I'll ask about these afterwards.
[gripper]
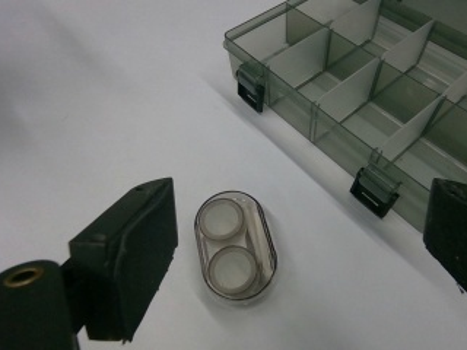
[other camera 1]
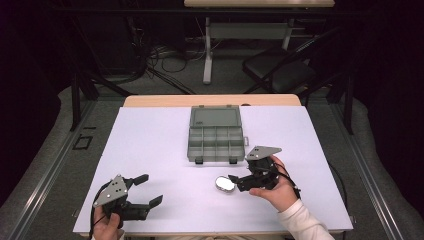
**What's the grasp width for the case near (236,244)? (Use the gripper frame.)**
4.1 cm or so.

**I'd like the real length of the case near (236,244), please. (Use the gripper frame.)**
Maybe 6.2 cm.

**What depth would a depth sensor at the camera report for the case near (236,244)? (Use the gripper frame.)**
I'd estimate 17.6 cm.

